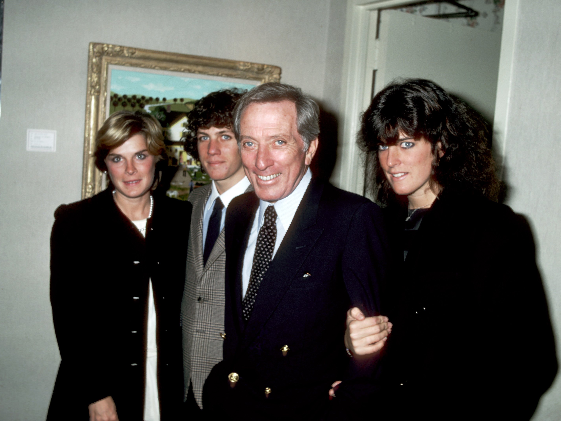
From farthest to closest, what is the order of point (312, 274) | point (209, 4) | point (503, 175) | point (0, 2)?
1. point (209, 4)
2. point (0, 2)
3. point (503, 175)
4. point (312, 274)

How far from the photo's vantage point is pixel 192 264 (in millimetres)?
1748

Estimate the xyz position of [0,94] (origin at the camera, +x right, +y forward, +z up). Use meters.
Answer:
(-1.45, 2.22, 0.60)

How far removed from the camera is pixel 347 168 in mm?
2893

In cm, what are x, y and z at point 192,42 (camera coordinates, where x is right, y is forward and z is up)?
(-53, 257, 101)

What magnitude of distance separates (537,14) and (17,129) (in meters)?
2.50

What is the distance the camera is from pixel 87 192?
7.87 ft

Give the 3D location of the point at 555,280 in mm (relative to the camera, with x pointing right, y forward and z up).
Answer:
(1076, 1657, -273)

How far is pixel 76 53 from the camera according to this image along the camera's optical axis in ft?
7.65

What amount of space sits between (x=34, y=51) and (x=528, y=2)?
92.3 inches

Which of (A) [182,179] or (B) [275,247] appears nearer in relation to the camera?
(B) [275,247]

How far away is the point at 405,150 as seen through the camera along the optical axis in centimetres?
143

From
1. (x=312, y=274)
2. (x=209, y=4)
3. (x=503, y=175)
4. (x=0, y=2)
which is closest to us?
(x=312, y=274)

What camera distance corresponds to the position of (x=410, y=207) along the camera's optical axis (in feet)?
5.09

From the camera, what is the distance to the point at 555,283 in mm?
1658

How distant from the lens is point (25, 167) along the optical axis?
2.31 m

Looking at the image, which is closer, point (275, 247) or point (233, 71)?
point (275, 247)

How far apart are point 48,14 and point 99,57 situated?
1.02 feet

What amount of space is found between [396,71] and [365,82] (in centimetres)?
21

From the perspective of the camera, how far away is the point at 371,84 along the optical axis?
278 centimetres

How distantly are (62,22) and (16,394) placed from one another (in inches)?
80.7

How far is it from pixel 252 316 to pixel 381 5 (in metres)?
2.18
